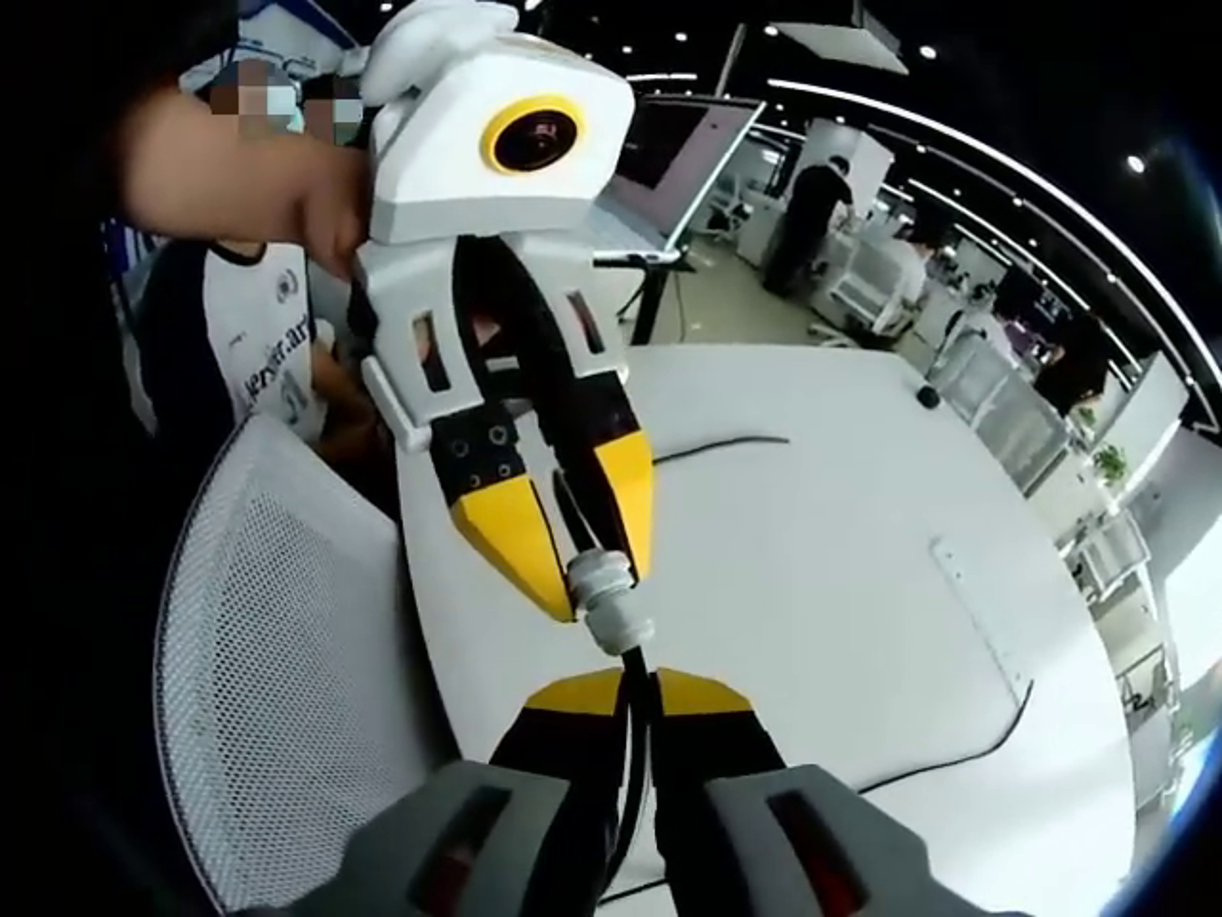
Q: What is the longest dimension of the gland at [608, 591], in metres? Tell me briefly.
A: close to 0.033 m
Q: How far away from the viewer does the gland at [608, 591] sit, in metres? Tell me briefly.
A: About 0.116 m.
